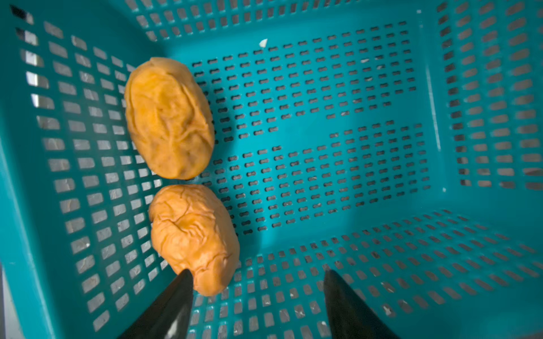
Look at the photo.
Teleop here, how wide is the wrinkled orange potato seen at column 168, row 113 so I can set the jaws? 2.5 in
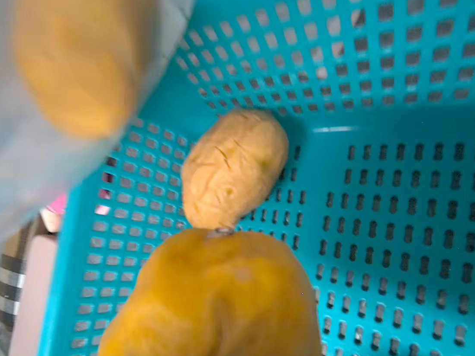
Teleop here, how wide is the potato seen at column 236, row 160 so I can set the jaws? 2.3 in
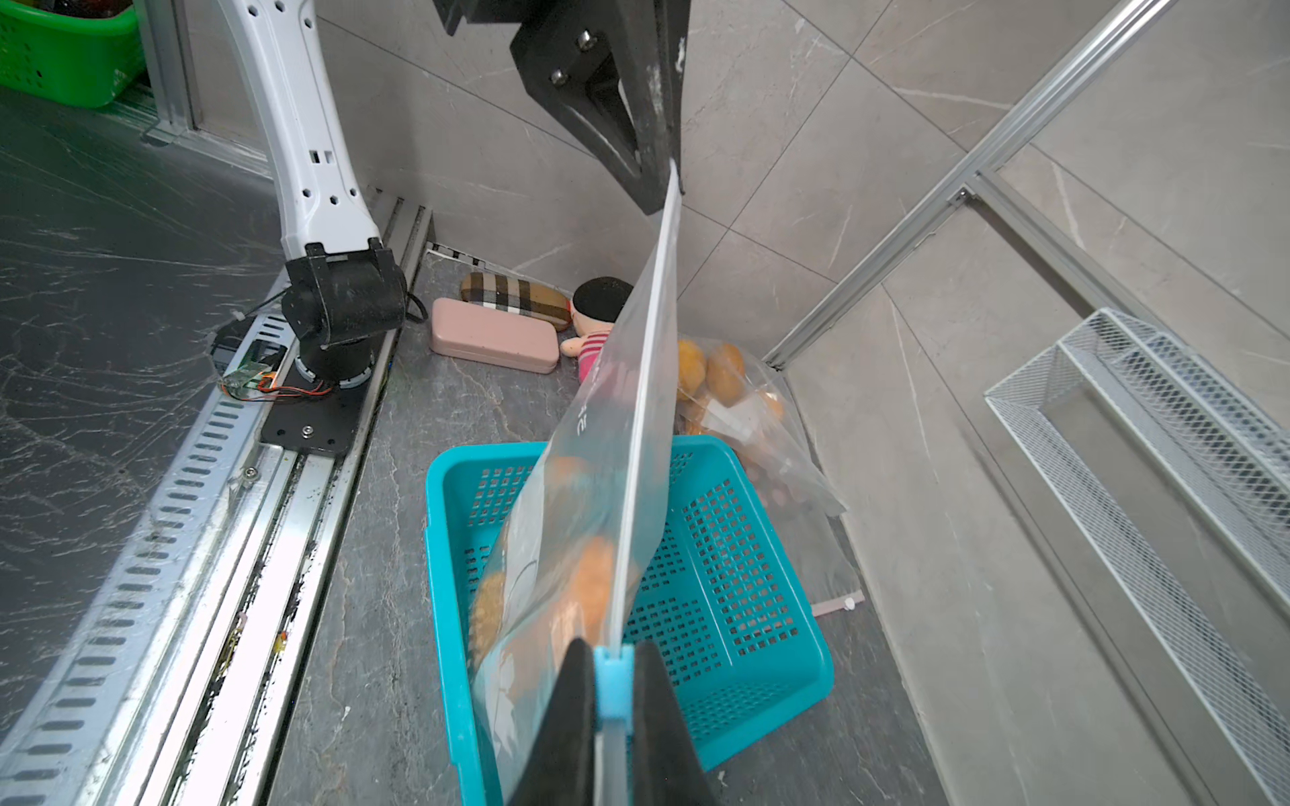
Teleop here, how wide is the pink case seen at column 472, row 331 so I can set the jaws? 2.8 in
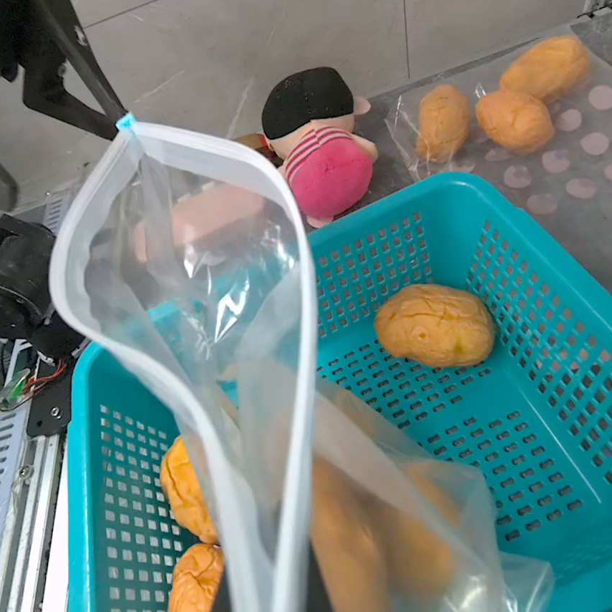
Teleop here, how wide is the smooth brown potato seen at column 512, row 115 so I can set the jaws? 2.9 in
